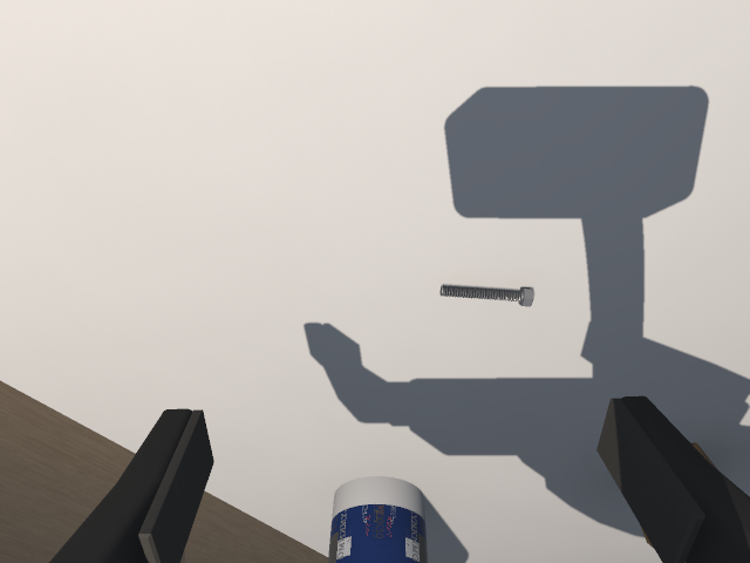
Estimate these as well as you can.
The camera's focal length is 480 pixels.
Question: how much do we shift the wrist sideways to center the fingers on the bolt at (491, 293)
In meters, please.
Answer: 0.035 to the right

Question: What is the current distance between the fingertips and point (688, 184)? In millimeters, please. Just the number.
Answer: 111

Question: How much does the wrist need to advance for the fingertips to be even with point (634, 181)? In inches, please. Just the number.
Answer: 2.1

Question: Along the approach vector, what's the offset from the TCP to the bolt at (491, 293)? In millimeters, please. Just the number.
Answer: 62

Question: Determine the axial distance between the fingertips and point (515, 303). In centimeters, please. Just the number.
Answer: 6.7

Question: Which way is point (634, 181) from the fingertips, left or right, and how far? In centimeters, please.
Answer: 7.1 to the right

